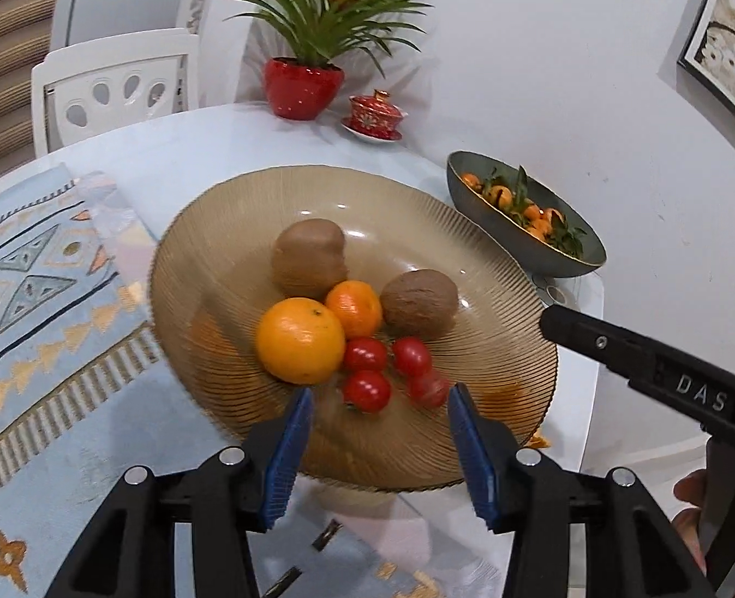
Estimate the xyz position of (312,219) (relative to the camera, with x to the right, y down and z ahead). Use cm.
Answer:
(-4.2, -6.0, 24.9)

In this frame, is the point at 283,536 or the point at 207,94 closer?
the point at 283,536

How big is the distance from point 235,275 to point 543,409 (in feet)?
0.75

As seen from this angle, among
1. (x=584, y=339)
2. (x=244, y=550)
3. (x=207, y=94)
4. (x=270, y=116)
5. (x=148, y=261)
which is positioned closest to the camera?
(x=244, y=550)

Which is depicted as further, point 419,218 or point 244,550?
point 419,218

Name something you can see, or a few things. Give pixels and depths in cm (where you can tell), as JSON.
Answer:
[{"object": "patterned blue cloth", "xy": [25, 299]}, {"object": "amber bowl", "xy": [205, 266], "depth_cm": 21.4}]

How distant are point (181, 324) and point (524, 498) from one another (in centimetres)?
18.3

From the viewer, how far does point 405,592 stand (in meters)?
0.12

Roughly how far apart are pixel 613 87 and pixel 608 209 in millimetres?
217

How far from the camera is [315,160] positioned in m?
0.46

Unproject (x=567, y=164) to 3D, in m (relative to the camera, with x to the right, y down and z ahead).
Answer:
(0.337, -0.233, 0.467)

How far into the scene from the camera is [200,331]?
198mm

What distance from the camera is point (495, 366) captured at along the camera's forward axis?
0.780 feet

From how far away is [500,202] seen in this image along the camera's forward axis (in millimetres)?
404

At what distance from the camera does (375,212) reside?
0.31 m

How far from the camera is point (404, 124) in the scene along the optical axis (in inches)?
24.02

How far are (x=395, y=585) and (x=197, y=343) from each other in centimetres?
18.0

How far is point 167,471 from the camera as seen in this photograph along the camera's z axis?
136 mm
